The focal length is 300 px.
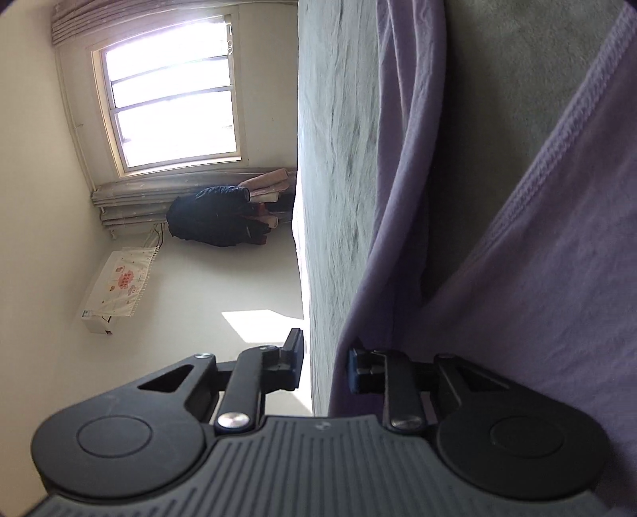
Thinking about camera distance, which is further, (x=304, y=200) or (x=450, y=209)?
(x=304, y=200)

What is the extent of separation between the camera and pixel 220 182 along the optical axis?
262.8cm

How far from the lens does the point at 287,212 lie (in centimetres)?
278.3

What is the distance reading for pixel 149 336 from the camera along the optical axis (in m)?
1.960

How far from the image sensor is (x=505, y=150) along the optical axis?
79mm

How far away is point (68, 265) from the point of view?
1.985 meters

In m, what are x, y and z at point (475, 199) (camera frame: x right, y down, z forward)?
(0.059, -0.024, 0.100)

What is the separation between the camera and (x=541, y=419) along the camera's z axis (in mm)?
47

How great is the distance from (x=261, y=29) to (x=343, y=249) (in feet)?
7.673

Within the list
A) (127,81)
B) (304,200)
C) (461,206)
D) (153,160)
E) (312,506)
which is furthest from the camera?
(153,160)

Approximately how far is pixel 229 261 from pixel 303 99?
187.2 cm

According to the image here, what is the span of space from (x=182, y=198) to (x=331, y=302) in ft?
8.302

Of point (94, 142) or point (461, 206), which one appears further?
point (94, 142)

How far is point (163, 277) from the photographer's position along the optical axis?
239.9cm

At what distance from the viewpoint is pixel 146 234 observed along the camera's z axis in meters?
2.788

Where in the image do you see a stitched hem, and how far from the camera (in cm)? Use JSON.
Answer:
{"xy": [555, 147], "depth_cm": 5.5}

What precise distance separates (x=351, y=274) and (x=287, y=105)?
2.368 meters

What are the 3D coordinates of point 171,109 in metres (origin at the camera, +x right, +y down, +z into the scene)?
(-1.382, -1.435, 2.224)
